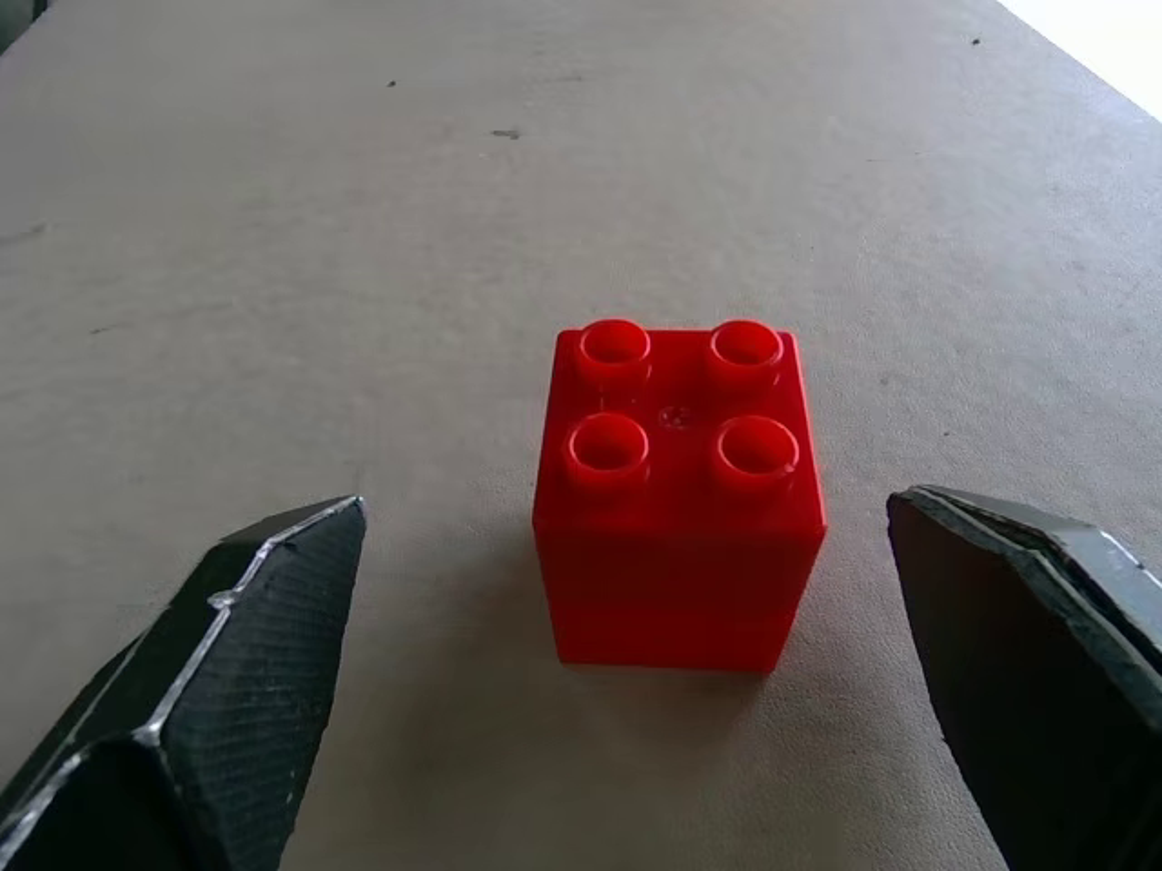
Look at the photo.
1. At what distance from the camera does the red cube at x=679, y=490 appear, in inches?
The camera is 3.2 in from the red cube at x=679, y=490.
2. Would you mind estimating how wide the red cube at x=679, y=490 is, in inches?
Probably around 1.2 in.
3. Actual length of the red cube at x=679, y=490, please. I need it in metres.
0.046 m.
